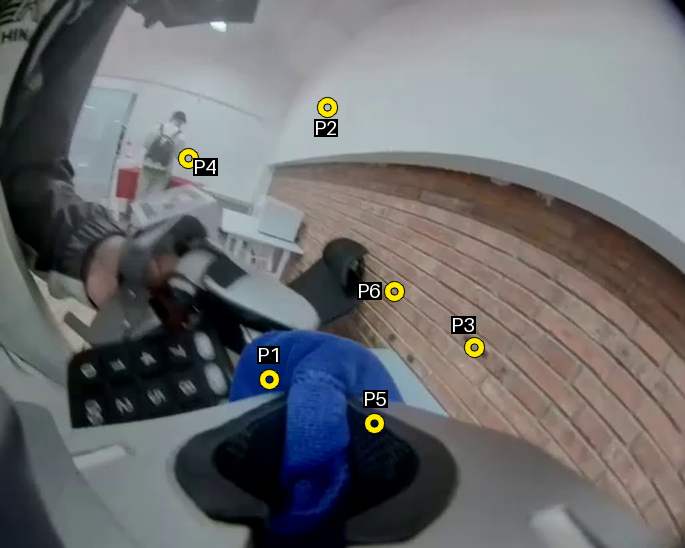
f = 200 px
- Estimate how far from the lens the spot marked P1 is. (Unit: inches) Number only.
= 3.2
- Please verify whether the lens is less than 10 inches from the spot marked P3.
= nope
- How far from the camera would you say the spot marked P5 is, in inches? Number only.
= 2.2
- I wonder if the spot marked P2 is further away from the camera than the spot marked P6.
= yep
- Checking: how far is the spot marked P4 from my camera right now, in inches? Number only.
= 96.0
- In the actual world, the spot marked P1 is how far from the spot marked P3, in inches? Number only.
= 24.3
